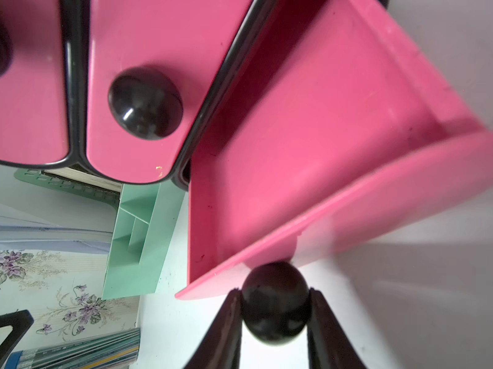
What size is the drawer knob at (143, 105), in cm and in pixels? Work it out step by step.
Real size ≈ 2.9 cm
Edges: (122, 127), (169, 79)
Apparent size = √((169 - 122)² + (127 - 79)²) = 67 px
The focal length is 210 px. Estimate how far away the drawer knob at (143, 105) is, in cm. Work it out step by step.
Depth = focal length · real size / apparent size = 210 · 2.9 / 67 = 9.1 cm
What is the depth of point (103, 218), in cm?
44.3
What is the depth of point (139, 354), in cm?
46.3
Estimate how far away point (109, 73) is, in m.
0.095
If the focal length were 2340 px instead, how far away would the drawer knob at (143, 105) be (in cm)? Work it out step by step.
Depth = focal length · real size / apparent size = 2340 · 2.9 / 67 = 101.3 cm
